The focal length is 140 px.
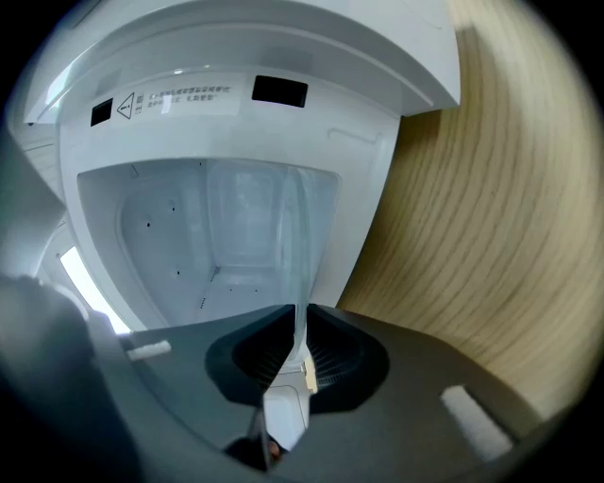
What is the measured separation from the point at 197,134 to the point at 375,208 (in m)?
0.095

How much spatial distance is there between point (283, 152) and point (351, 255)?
72 millimetres

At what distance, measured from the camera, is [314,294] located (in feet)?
0.337

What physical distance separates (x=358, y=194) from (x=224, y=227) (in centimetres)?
32.1

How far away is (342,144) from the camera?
0.186 feet

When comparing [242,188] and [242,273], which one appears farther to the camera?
[242,273]

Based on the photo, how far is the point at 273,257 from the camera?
36.3 centimetres

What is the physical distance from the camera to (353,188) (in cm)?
6.8

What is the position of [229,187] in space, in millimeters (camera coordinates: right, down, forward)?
(-150, -105, 267)

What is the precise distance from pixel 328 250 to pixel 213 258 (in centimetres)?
35.1

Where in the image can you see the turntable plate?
(293, 254)

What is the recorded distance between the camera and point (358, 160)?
6.1 centimetres

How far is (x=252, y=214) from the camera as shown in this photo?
30.8 cm

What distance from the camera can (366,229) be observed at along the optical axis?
83 millimetres

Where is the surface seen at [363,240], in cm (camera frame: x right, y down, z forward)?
(3.9, 0.1, 8.6)

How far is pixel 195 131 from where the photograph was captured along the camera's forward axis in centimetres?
4.3

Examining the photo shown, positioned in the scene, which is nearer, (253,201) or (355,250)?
(355,250)

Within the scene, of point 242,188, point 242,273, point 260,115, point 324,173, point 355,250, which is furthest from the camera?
point 242,273
